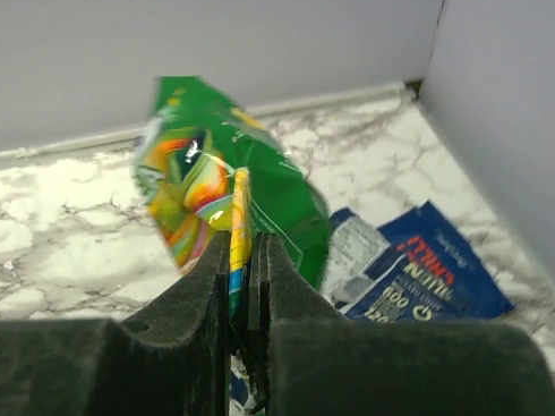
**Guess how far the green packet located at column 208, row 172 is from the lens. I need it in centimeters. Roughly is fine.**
I'd say 16 centimetres.

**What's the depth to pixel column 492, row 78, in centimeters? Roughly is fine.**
Approximately 51 centimetres.

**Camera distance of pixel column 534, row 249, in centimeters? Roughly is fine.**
Pixel column 534, row 249 sits about 47 centimetres away.

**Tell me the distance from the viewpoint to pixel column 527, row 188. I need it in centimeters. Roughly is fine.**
About 48 centimetres.

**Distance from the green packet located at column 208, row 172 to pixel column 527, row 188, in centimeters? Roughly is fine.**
I get 44 centimetres.

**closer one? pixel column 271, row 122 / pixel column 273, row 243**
Pixel column 273, row 243, by the look of it.

